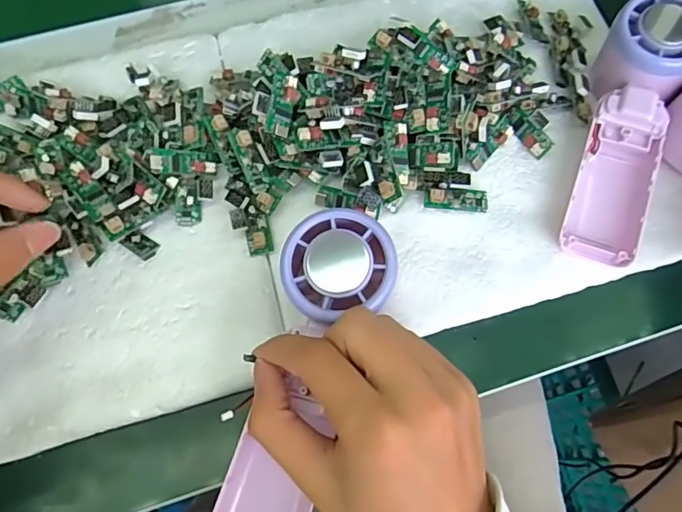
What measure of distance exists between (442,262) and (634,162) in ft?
0.43

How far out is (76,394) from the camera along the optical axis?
0.954 feet

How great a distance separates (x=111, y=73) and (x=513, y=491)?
1.325 feet

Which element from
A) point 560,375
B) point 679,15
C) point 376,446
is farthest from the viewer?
point 560,375

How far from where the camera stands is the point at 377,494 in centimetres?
20.3

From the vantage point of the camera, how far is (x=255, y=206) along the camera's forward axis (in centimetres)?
31.1

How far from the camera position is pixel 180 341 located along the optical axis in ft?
0.97

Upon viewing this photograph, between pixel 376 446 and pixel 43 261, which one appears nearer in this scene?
pixel 376 446

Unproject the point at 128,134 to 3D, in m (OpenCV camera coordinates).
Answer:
(-0.128, -0.074, 0.320)

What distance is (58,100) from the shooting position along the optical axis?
331 mm

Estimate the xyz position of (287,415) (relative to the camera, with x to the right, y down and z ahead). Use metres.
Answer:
(-0.023, 0.071, 0.236)

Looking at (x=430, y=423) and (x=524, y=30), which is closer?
(x=430, y=423)

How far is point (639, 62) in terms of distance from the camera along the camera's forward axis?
29.0 centimetres

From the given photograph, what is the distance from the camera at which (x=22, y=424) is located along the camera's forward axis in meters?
0.29

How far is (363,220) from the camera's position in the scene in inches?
9.93

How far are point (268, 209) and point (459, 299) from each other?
4.89 inches

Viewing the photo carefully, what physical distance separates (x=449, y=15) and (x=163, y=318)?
11.21 inches

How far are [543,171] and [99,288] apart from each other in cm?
27.6

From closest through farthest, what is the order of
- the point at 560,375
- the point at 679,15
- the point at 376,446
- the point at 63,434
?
the point at 376,446 → the point at 63,434 → the point at 679,15 → the point at 560,375

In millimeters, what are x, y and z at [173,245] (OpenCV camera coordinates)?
(-98, -7, 315)

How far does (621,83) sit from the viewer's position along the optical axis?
30.2 cm

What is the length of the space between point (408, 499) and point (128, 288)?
0.653 ft
